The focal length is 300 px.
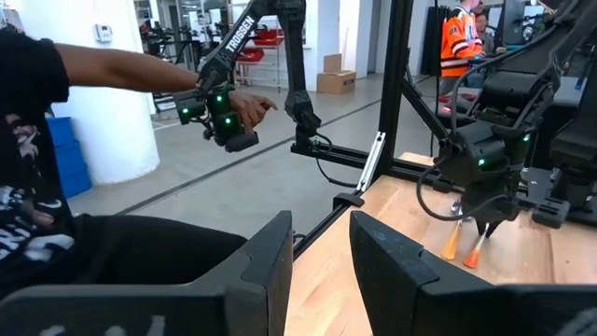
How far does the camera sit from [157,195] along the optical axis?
238.6cm

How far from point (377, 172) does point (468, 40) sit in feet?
11.30

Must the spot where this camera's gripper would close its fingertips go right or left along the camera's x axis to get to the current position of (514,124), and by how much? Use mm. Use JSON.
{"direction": "right", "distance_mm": 274}

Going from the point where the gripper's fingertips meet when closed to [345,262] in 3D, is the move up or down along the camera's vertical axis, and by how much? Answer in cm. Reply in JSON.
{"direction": "down", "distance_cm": 12.7}

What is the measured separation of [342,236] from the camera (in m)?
0.54

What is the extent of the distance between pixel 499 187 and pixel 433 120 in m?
0.27

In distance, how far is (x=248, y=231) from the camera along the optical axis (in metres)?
1.95

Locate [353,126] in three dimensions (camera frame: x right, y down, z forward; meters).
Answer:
(0.738, -0.563, 3.874)

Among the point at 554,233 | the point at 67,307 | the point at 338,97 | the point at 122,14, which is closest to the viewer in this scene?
the point at 67,307

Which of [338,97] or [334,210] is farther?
[338,97]

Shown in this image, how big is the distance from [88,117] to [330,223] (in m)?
2.45

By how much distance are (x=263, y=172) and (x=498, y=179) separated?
2399mm

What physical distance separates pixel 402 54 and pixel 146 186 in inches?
95.89

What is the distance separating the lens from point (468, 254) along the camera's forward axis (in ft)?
1.60

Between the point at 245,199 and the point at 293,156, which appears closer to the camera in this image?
the point at 245,199

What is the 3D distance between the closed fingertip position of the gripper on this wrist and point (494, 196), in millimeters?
417

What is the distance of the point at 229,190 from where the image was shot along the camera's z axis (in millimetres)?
2434

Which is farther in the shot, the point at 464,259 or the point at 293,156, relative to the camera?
the point at 293,156

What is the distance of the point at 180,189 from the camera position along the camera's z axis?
2.48m

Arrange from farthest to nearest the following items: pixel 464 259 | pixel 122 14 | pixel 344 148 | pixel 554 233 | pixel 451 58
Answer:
pixel 451 58, pixel 122 14, pixel 344 148, pixel 554 233, pixel 464 259

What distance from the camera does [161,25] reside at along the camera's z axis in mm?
4089

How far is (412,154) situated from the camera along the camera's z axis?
87.4 cm

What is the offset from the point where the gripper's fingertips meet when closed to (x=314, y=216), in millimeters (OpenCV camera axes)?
(122, 296, 1970)

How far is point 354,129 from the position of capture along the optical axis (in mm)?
3790

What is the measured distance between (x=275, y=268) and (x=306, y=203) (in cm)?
218.7

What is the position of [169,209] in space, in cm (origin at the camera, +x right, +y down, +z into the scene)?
(-92.3, 28.6, 219.9)

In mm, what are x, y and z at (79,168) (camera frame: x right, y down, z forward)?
(-1723, -15, 2387)
